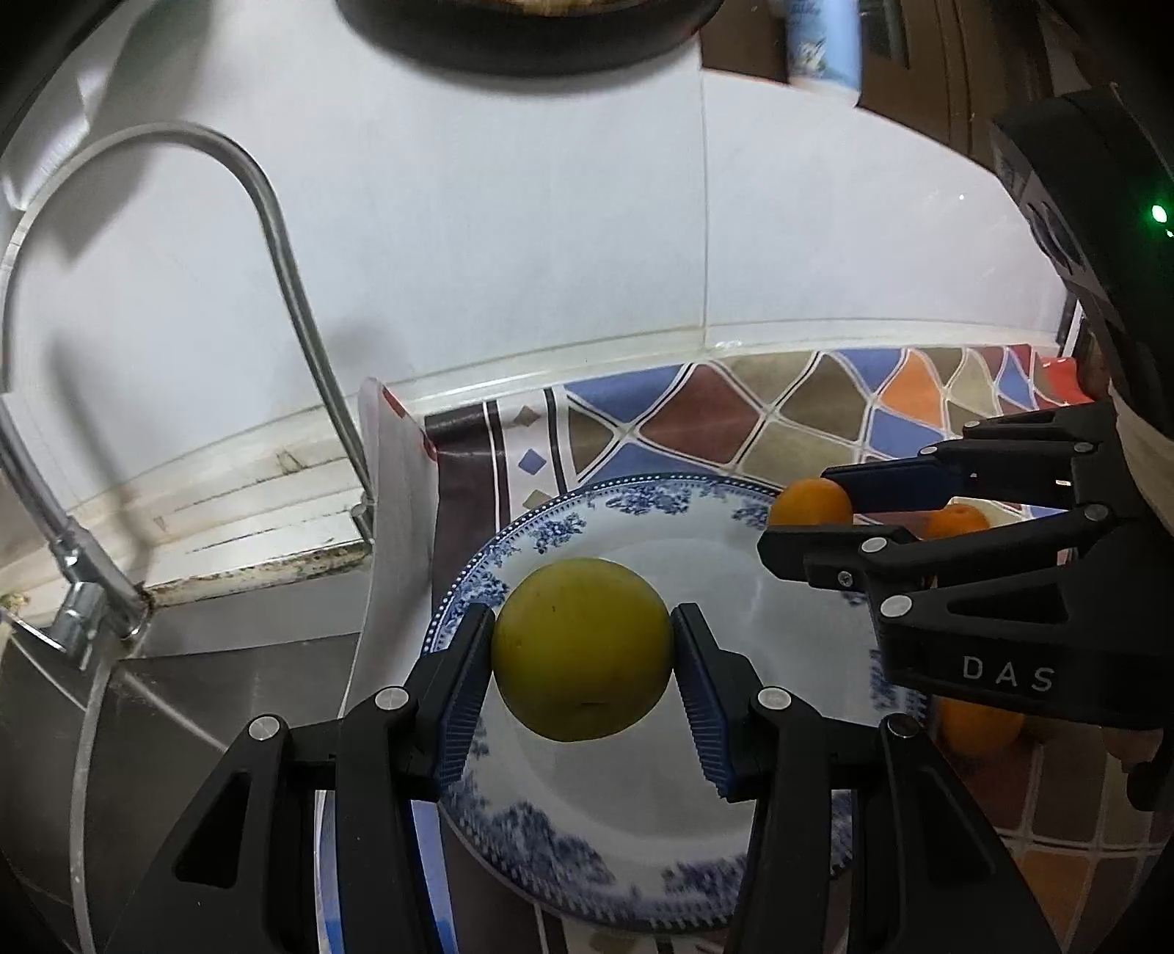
Prompt: If the arm must stay on the far side of the small orange at (813, 501) from the yellow-green round fruit at (580, 634), which side of the small orange at (813, 501) should it be on, left or right?
Response: right

Prompt: Suppose the small orange at (813, 501) and the yellow-green round fruit at (580, 634) swapped positions. From the camera's view, which side of the small orange at (813, 501) would the yellow-green round fruit at (580, 634) sit on, left or right?
Response: right

